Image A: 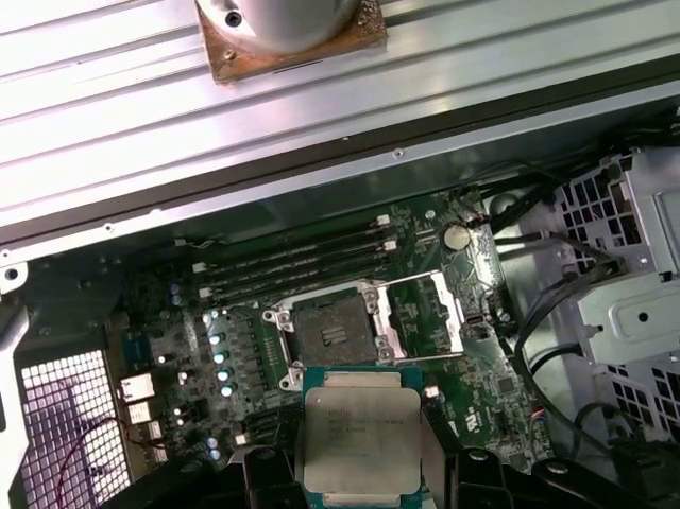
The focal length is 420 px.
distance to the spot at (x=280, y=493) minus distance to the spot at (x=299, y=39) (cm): -25
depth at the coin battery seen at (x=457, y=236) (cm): 33
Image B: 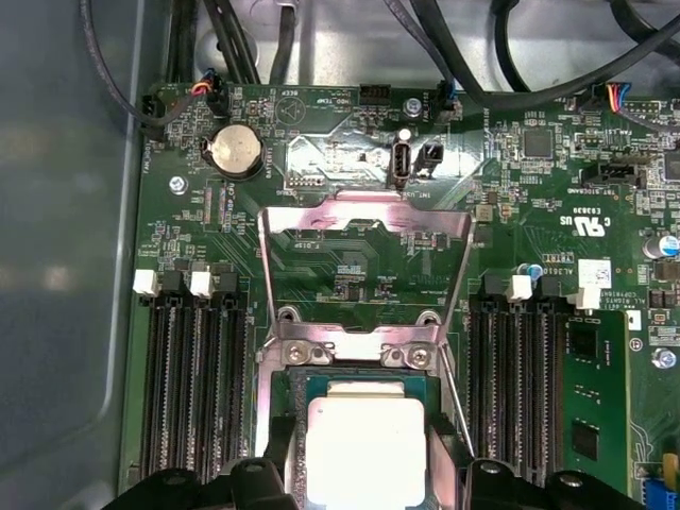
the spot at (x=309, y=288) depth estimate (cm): 17
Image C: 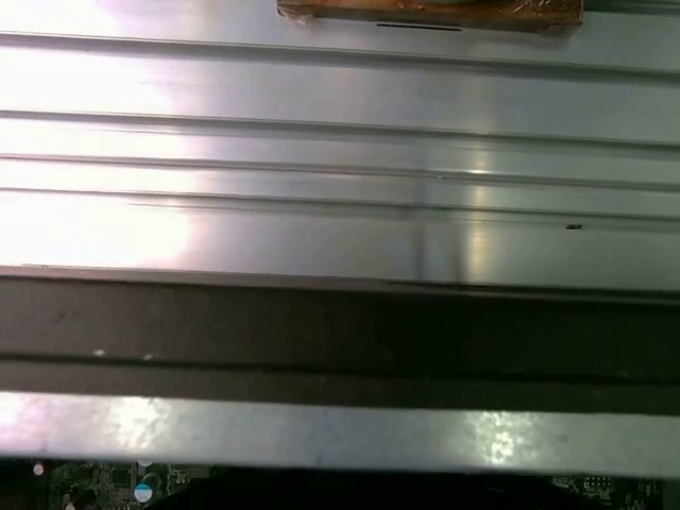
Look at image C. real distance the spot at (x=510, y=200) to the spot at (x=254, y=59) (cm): 16
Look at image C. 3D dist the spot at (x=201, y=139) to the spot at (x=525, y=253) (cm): 18
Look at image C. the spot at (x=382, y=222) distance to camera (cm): 23
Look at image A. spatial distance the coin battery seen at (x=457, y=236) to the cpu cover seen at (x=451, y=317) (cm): 7
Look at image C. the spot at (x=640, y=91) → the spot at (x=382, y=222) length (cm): 16
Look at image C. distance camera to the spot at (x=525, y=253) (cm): 23
